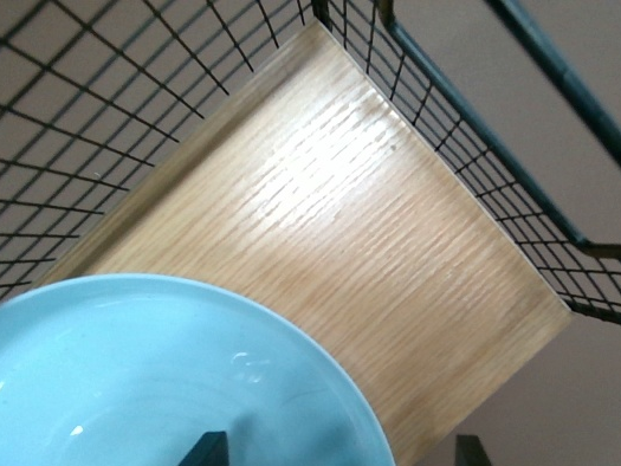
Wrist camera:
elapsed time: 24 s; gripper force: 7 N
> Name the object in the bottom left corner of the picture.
A light blue plate or bowl
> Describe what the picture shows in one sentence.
A light blue dish sits over a light wooden board bordered by dark wire mesh, with dark gripper tips at the bottom edge.
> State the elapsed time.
The elapsed time is 24 s.
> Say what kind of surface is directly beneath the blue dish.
A light wooden board
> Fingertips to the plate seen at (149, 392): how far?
Roughly 7.6 centimeters.
